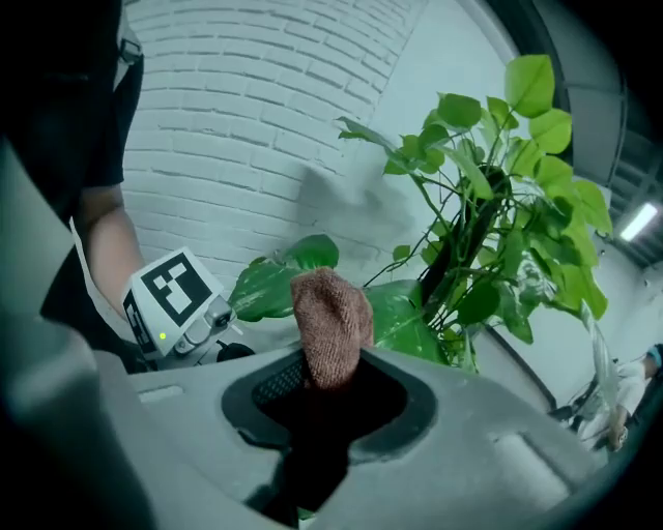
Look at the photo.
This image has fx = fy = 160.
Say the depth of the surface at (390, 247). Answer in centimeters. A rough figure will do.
I'd estimate 65 cm.

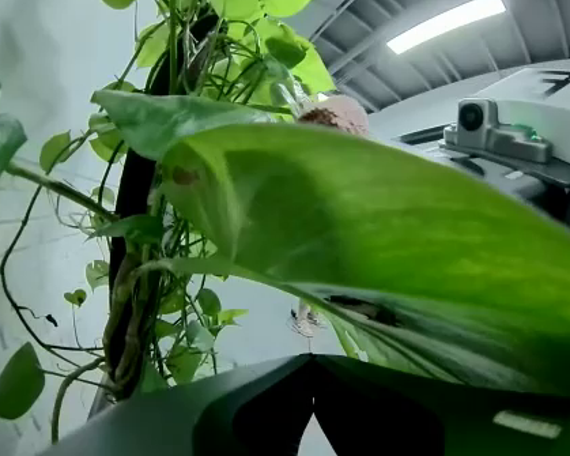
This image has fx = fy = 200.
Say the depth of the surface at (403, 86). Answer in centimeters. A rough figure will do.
I'd estimate 253 cm.

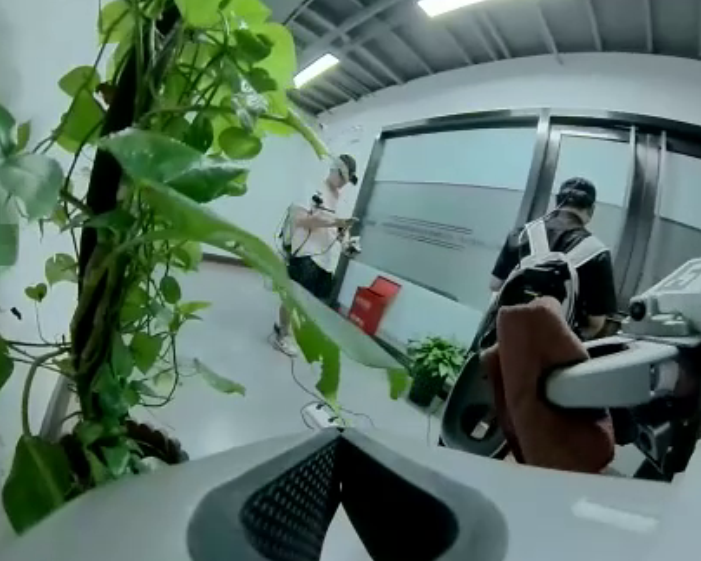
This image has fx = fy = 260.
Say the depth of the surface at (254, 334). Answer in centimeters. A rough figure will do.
I'd estimate 225 cm.

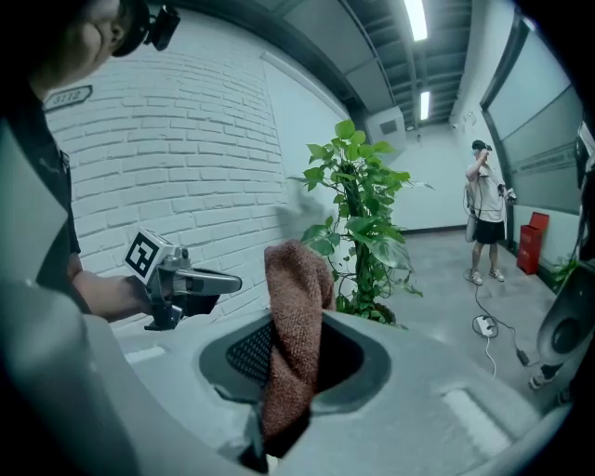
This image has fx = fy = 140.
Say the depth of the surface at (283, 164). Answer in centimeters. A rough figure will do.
I'd estimate 82 cm.

